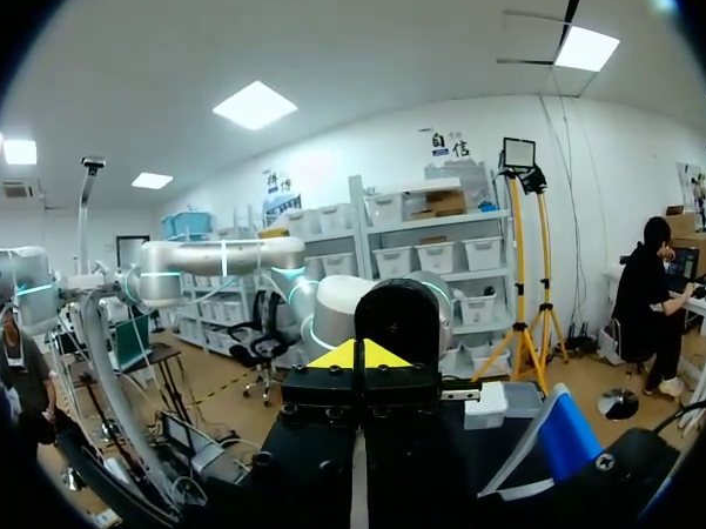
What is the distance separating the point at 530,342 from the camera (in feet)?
4.378

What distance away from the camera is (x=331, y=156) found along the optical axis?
252.9cm

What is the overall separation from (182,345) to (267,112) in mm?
3691

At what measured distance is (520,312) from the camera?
1.422m

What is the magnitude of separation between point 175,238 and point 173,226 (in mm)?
224

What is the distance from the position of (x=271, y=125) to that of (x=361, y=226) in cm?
158.1

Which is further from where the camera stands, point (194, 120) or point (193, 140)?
point (193, 140)

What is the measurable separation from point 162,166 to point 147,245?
3220mm

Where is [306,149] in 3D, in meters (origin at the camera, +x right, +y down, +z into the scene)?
(-0.559, -1.332, 2.648)

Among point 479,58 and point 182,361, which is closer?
point 479,58

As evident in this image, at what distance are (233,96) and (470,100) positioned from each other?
226.1cm

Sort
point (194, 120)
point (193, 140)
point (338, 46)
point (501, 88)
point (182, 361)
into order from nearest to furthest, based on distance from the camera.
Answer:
point (338, 46) → point (501, 88) → point (194, 120) → point (193, 140) → point (182, 361)

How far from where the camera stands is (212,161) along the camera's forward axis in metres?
2.842

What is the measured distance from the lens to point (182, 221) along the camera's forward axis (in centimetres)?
293.1

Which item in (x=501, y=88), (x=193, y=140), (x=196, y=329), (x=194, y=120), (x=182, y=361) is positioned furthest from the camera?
(x=196, y=329)

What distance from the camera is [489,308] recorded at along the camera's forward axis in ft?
5.259

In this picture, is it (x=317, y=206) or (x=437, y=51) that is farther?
(x=317, y=206)

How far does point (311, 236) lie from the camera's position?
211.4 centimetres

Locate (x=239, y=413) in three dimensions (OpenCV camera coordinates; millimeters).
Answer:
(-955, 1249, 1641)

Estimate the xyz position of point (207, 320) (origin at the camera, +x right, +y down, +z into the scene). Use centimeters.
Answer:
(-195.0, 76.5, 285.6)

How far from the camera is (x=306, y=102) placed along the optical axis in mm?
1974

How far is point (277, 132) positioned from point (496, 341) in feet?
10.209

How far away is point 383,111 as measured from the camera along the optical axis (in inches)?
88.06
